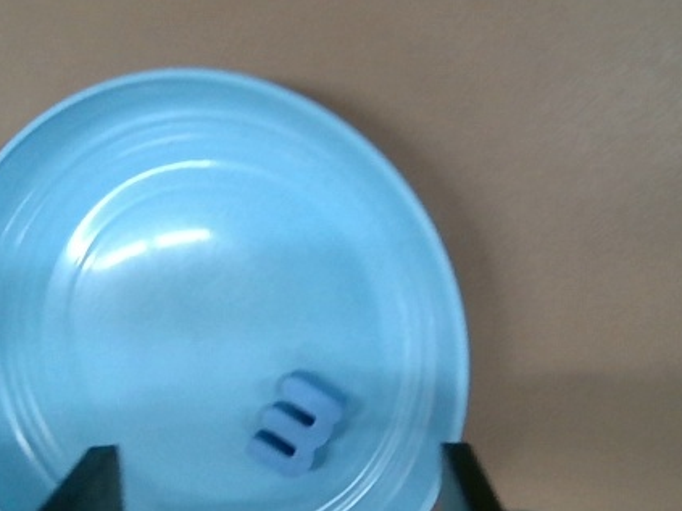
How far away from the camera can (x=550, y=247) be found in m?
0.219

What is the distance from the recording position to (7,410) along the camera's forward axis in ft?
0.804

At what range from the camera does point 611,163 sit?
21.3cm

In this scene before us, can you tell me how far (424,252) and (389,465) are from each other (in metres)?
0.076

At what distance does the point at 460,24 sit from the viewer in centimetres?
21.7

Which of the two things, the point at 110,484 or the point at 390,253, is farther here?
the point at 390,253

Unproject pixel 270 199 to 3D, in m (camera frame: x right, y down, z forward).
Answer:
(-0.026, -0.021, 0.228)

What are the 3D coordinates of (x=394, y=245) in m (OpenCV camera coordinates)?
(0.018, -0.003, 0.211)

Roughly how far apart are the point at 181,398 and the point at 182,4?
0.502 ft

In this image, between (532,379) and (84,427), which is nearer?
(532,379)

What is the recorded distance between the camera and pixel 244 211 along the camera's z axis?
231mm

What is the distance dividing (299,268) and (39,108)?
0.128m

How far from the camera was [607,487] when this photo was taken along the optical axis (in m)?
0.223

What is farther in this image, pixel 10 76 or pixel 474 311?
pixel 10 76

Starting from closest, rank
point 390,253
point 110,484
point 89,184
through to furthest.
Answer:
point 110,484 → point 390,253 → point 89,184

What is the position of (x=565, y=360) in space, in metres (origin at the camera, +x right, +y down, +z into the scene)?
(0.078, 0.037, 0.222)

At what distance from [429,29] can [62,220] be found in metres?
0.156

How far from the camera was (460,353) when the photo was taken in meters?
0.201

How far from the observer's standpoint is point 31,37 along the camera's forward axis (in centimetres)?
24.7

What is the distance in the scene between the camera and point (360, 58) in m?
0.224

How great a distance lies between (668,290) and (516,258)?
5.1cm

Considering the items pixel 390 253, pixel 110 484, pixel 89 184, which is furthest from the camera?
pixel 89 184

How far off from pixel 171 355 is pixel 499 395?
4.89 inches
